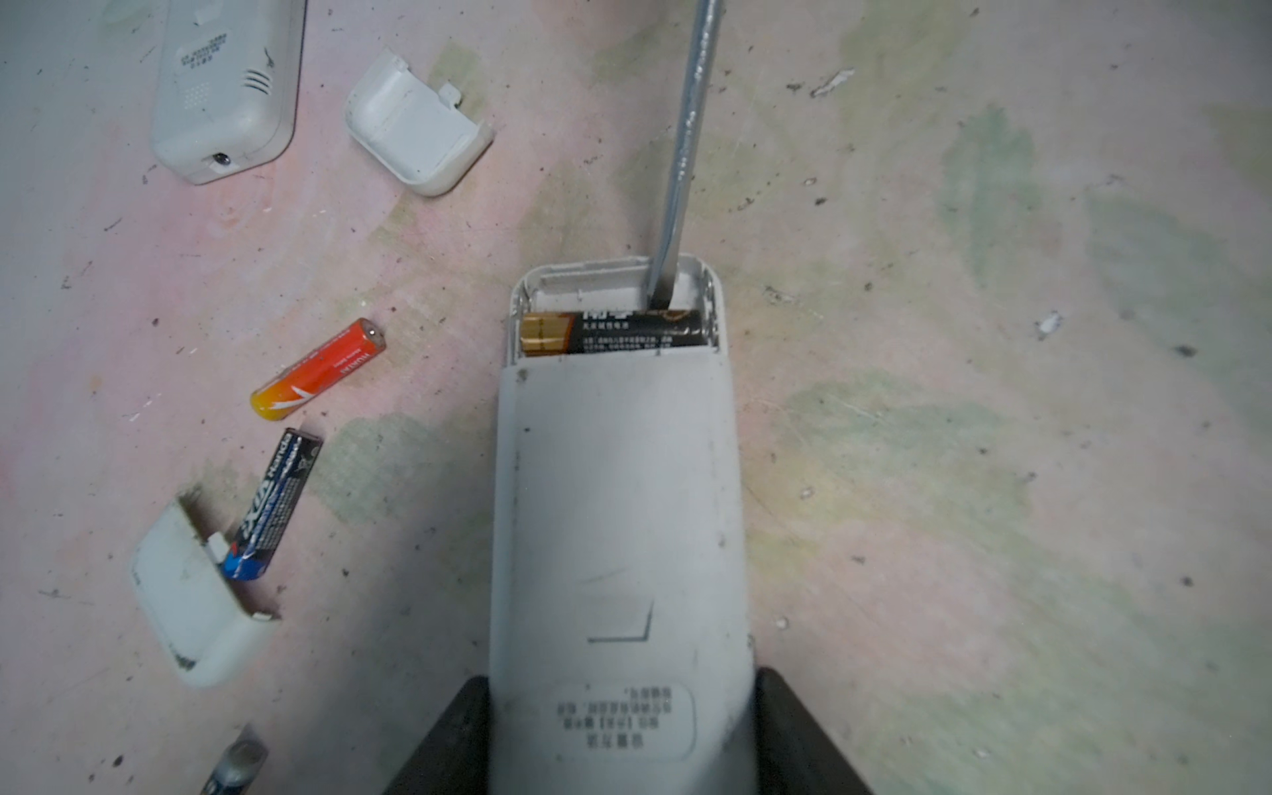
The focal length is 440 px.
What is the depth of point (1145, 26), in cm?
10.4
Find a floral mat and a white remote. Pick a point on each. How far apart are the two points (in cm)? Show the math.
Floral mat: at (998, 482), depth ≈ 9.4 cm
White remote: at (620, 515), depth ≈ 9.1 cm
Gap in the image plane ≈ 8.0 cm
Depth gap = 9.4 - 9.1 = 0.3 cm
Straight-line distance = √(gap in the image plane² + depth gap²) = √(8.0² + 0.3²) = 8.0 cm
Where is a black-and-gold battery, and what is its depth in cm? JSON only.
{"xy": [613, 332], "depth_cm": 10.5}
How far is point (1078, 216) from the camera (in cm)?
10.0
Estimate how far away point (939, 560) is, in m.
0.09
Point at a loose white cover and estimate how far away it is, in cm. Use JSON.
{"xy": [196, 598], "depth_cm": 12.9}
